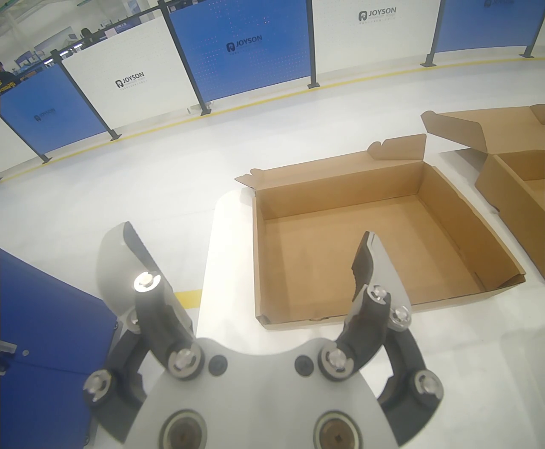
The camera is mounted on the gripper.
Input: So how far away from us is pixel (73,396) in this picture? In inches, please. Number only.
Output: 31.3
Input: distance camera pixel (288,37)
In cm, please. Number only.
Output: 221.4
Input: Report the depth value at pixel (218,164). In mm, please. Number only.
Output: 1953
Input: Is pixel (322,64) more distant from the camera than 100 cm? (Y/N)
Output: Y
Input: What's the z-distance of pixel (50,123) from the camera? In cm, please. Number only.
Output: 275.5
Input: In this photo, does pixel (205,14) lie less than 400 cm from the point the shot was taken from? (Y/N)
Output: Y
